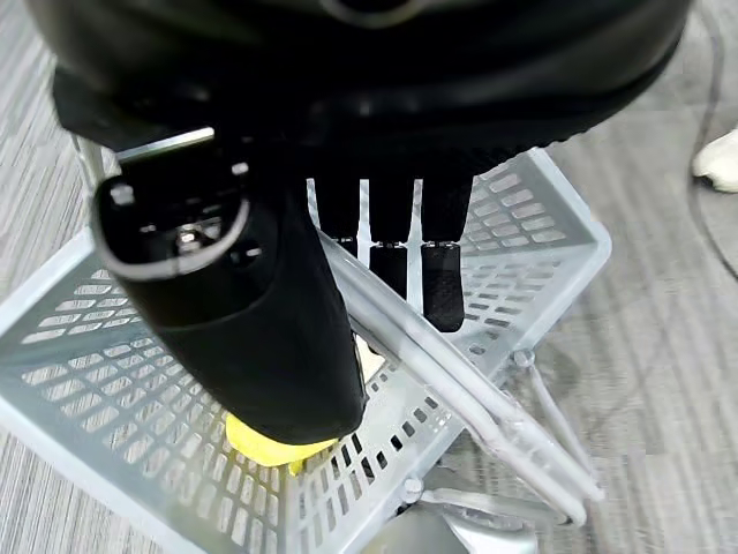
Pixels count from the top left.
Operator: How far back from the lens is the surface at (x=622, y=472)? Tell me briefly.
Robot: Maybe 526 mm.
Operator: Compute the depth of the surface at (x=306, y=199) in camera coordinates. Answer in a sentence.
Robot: It's 74 mm away.
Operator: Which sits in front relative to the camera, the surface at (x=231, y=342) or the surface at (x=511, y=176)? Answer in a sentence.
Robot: It looks like the surface at (x=231, y=342) is nearer.
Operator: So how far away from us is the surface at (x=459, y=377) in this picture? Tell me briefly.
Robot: 113 mm.
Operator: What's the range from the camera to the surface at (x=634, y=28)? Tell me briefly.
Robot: 47 mm, roughly.
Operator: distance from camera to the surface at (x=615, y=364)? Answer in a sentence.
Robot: It's 589 mm away.
